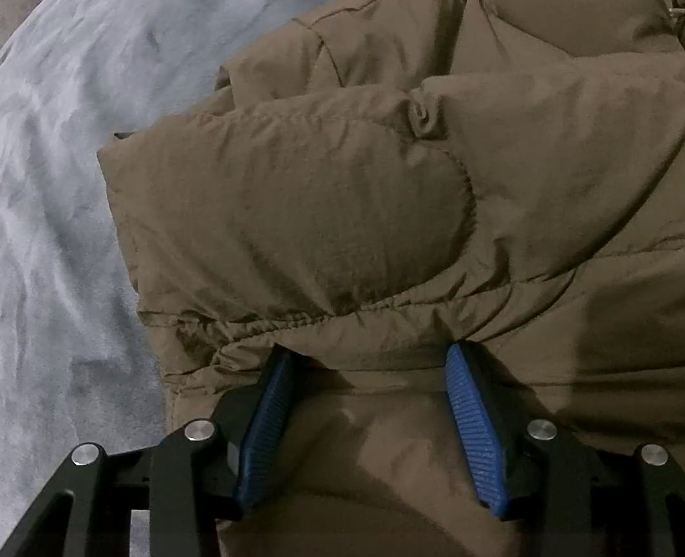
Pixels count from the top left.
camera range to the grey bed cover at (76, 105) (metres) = 0.213
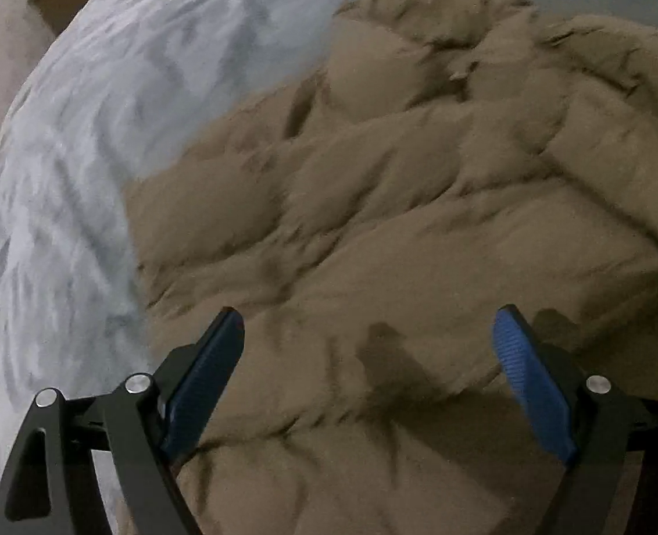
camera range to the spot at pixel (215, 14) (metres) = 0.373
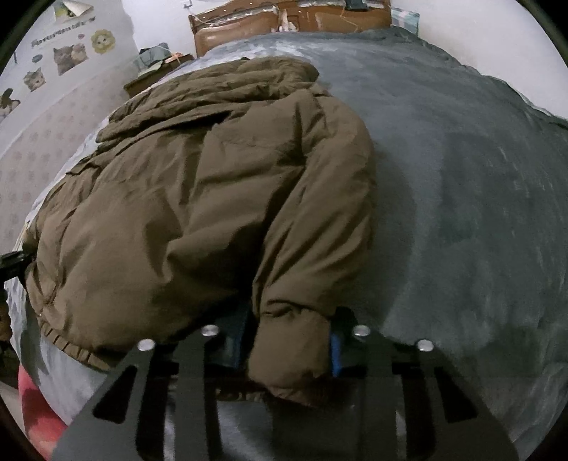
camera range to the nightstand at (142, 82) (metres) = 1.286
